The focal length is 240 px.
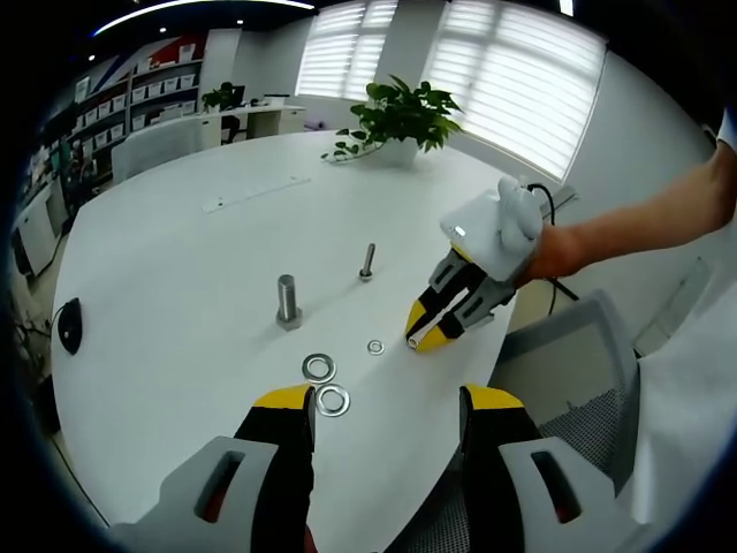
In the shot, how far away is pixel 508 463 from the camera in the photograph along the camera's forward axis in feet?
0.161

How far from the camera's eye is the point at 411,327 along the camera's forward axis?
0.929ft

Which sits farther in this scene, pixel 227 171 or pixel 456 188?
pixel 456 188

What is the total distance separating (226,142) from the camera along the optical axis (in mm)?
2829

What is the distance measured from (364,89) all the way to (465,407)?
356.6cm

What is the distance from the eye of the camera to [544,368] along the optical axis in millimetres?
258

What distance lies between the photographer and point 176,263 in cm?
29.0

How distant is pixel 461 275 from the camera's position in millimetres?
256

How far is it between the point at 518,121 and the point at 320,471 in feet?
8.945

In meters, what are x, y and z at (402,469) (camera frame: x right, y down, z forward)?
(0.019, 0.178, 0.183)

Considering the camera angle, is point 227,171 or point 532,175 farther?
point 532,175

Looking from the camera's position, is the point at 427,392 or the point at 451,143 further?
the point at 451,143

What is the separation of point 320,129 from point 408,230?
361.3 cm

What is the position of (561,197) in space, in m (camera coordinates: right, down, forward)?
(0.741, -0.353, 0.767)

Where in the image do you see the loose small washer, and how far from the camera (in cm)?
(377,346), 28.4 cm

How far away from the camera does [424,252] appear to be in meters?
0.456

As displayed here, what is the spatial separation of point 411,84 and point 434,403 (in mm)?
3044

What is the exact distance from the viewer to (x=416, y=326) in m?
0.283
